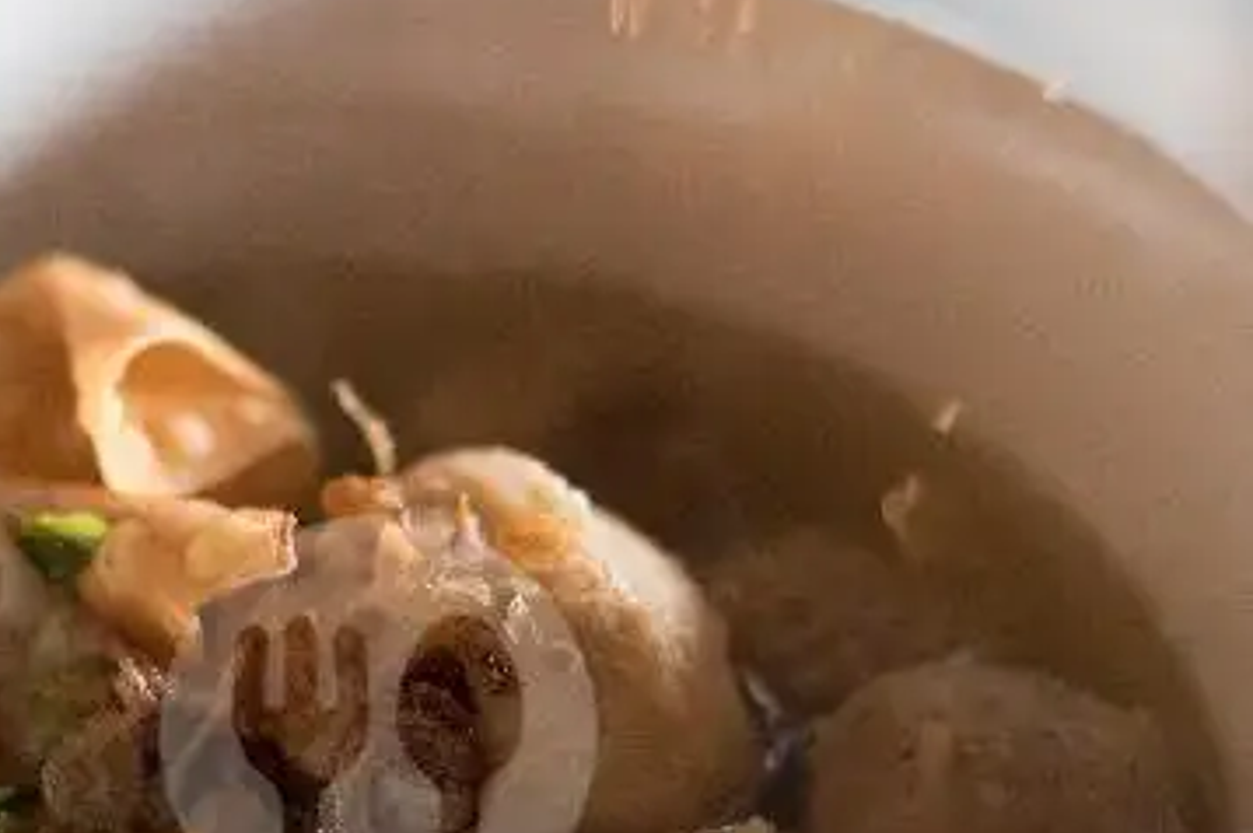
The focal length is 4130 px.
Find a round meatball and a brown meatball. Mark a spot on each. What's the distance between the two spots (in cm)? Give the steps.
Round meatball: at (621, 652), depth ≈ 39.2 cm
Brown meatball: at (1009, 831), depth ≈ 38.9 cm
Offset across the image ≈ 4.0 cm
Depth offset = 39.2 - 38.9 = 0.3 cm
Straight-line distance = √(offset across the image² + depth offset²) = √(4.0² + 0.3²) = 4.0 cm
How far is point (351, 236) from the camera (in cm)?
47.1
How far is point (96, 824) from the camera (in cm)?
38.6
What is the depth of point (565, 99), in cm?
45.9
